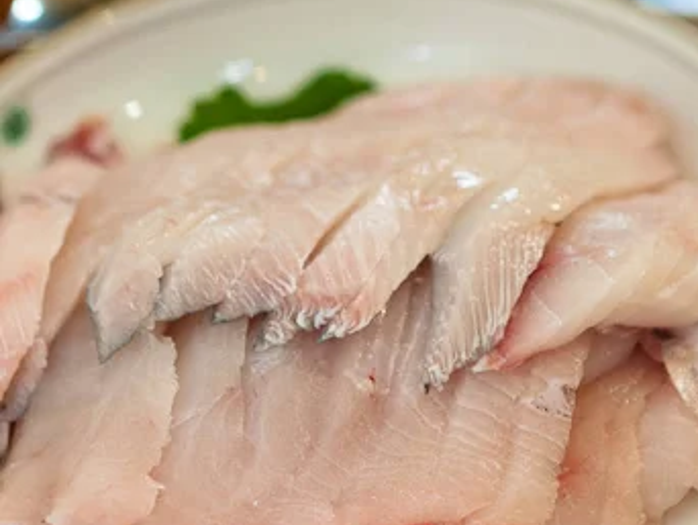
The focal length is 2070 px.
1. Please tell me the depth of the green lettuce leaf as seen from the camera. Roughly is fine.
~52 cm
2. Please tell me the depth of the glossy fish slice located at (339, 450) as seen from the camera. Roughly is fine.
~41 cm
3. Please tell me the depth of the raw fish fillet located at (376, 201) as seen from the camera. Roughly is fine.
~43 cm
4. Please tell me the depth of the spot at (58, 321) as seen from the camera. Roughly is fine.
~43 cm
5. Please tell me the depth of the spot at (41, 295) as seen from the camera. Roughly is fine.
~43 cm
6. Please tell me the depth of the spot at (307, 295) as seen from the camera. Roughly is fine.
~42 cm
